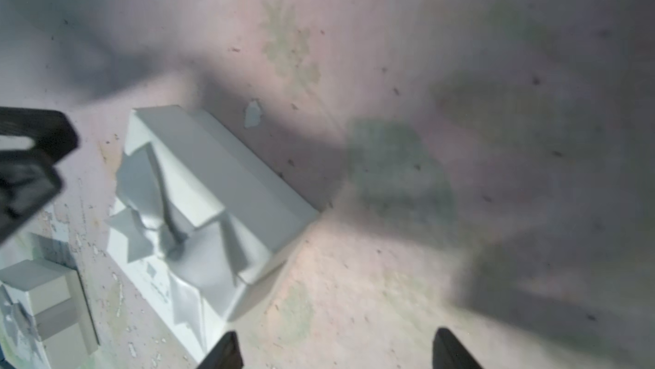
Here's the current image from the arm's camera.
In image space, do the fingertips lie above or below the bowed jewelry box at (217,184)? In the image, the fingertips are below the bowed jewelry box at (217,184).
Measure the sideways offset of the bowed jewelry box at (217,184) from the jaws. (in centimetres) From here, 3.8 centimetres to the left.
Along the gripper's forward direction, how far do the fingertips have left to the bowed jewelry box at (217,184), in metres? It's 0.028 metres.
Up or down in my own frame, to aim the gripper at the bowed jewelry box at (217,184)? You'd move up.
